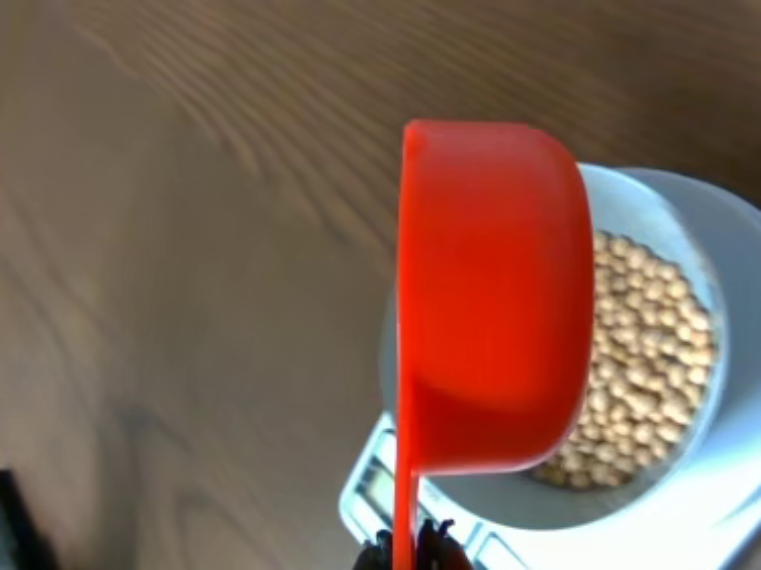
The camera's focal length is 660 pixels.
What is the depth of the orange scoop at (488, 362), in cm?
9.6
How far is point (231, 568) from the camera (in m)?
0.415
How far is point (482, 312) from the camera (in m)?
0.091
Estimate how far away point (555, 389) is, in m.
0.093
